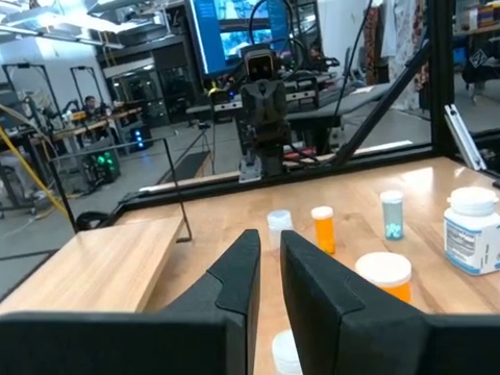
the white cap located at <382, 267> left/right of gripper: Right
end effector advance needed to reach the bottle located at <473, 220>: 8.3 inches
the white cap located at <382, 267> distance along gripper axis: 6.0 inches
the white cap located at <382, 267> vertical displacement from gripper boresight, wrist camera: Down 4.1 inches
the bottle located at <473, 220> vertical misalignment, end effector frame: Down 3.5 inches
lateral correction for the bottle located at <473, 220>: Right
